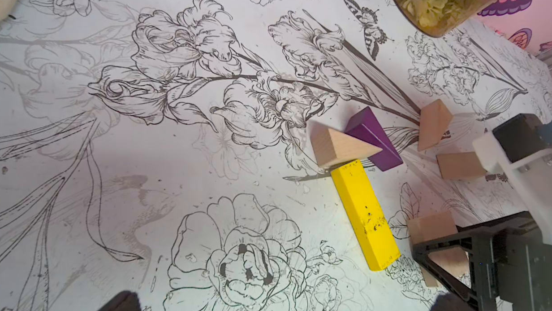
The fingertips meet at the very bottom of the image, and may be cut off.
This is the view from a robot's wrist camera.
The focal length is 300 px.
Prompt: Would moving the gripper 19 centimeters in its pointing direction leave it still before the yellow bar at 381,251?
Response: Nope

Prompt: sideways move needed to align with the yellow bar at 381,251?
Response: Estimate: 8.2 centimeters right.

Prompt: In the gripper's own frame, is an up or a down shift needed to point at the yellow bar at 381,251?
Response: The gripper should go down.

